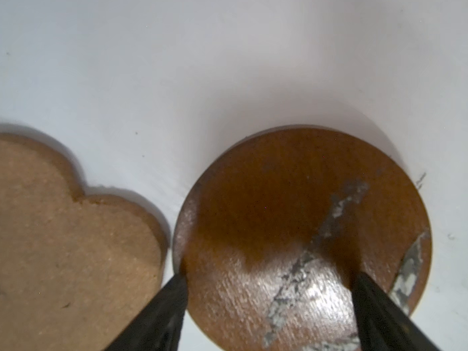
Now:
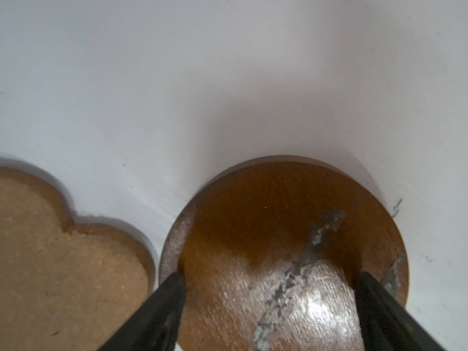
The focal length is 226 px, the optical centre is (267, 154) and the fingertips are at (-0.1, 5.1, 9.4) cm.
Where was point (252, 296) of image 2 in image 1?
[268, 270]
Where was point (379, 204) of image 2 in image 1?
[404, 175]
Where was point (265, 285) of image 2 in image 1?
[282, 258]
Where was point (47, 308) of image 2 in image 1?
[58, 279]
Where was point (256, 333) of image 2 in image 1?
[272, 308]
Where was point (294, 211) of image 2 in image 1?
[315, 181]
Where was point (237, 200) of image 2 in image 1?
[255, 169]
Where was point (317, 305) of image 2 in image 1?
[335, 281]
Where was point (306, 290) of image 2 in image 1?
[325, 264]
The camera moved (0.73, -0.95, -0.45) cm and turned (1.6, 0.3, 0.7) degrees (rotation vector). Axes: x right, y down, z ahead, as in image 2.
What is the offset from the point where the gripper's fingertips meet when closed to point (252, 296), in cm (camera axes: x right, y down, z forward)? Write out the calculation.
In image 1: (268, 270)
Lens distortion: small, but non-square pixels can throw off triangulation
Estimated depth ≈ 10.0 cm
Right of the camera ≈ -0.7 cm
Down from the camera ≈ 5.9 cm
Offset = (right, down, depth) - fingertips = (-0.7, 5.9, 10.0) - (-0.1, 5.1, 9.4) = (-0.6, 0.8, 0.6) cm
If I closed now, would that point be between the fingertips? yes
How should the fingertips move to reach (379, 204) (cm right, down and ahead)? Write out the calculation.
In image 1: (404, 175)
Lens distortion: small
With the camera's turn undone = (404, 175) rotated by (-1.6, -0.3, -0.7) degrees = (403, 180)
Disparity in x = 403 - 379 = 24 px
Pixels from centre = 403 - 267 = 136 px
Depth = (focal length · move right - pixels from centre · move ahead) / disparity = (226 · 0.73 - 136 · (-0.45)) / 24 = (164.98 - (-61.2)) / 24 = 226.18 / 24 = 9.4 cm
Right of the camera = (x - centre x) · depth / focal length = (379 - 267) · 9.4 / 226 = 4.7 cm
Down from the camera = (y - centre y) · depth / focal length = (204 - 154) · 9.4 / 226 = 2.1 cm
Offset = (right, down, depth) - fingertips = (4.7, 2.1, 9.4) - (-0.1, 5.1, 9.4) = (4.8, -3.0, 0.0) cm
If I closed now, would that point be between the fingertips? no
